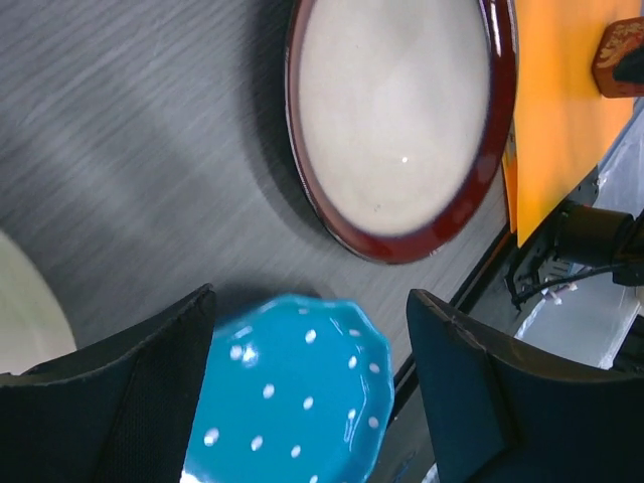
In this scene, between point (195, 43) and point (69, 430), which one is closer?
point (69, 430)

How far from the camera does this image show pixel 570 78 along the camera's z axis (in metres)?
0.37

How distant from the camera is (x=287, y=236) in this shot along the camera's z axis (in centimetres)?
21.6

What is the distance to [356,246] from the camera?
8.68 inches

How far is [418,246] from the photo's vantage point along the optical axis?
10.30 inches

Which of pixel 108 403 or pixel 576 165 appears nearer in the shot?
pixel 108 403

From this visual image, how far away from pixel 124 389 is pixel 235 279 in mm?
127

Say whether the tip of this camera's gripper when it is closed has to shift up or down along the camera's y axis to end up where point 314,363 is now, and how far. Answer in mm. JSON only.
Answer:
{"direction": "down", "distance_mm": 55}

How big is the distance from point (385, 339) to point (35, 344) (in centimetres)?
18.5

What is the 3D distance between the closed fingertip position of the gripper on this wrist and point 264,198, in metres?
0.07

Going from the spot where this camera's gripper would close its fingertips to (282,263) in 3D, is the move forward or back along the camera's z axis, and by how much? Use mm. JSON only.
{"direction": "forward", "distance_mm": 69}

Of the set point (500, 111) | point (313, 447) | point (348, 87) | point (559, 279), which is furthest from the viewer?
point (559, 279)

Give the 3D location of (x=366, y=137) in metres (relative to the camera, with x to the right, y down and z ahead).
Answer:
(0.025, -0.060, 0.222)

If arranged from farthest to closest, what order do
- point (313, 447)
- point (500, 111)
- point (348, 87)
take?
point (500, 111)
point (313, 447)
point (348, 87)

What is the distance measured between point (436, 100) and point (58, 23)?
0.20 metres

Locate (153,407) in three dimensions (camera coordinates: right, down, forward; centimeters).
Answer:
(-3.9, 3.8, 9.0)

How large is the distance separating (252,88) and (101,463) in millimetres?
159

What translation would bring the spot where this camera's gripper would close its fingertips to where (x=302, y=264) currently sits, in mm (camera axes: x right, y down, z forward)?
(-8, -6, 79)

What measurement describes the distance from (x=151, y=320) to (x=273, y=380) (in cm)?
13.3

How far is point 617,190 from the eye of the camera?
54.6 cm

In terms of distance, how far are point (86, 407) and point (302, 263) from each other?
0.17 metres

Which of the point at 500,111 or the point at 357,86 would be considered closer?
the point at 357,86

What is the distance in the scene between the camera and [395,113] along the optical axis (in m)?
0.23

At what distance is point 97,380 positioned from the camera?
67 mm

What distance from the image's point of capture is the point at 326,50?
0.629 ft

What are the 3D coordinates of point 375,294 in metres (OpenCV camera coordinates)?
(0.037, 0.035, 0.277)

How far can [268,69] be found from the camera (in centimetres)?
18.6
